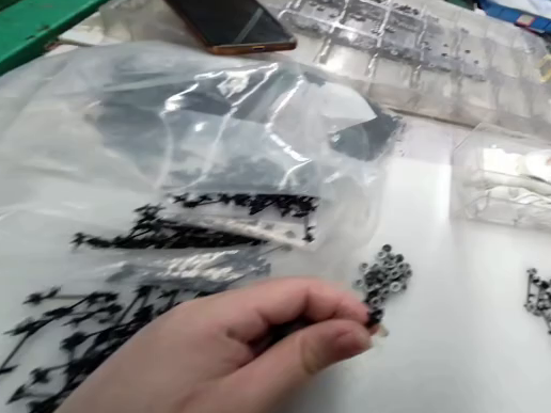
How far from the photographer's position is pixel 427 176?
318 millimetres

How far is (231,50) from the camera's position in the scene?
30.1 cm

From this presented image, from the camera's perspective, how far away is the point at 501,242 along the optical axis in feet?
0.921

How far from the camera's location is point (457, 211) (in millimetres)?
288

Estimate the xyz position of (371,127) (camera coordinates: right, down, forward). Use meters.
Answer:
(0.077, -0.091, 0.285)

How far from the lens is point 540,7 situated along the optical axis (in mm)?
914

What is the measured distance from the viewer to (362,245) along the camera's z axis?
27.3 centimetres

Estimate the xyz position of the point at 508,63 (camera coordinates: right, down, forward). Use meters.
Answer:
(0.334, -0.288, 0.389)

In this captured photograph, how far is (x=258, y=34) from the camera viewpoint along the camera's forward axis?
32.2 cm

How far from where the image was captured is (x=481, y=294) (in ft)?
0.838

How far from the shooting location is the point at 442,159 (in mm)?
331
